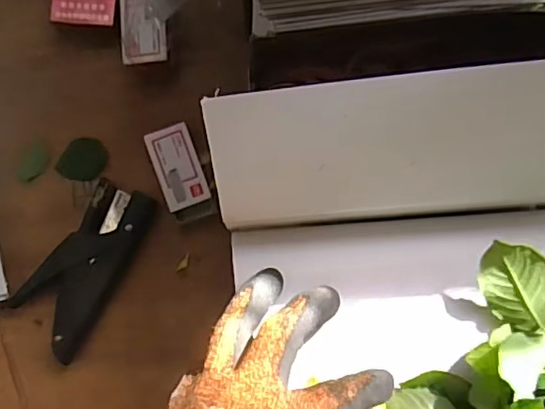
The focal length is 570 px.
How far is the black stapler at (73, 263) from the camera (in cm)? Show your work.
Edges: (156, 201), (51, 350)
Actual size ≈ 15.4 cm
Size in pixels = √((156 - 51)² + (350 - 201)²) = 182 px
Distance from the camera = focal length × actual size / size in pixels = 570 × 15.4 / 182 = 48.2 cm
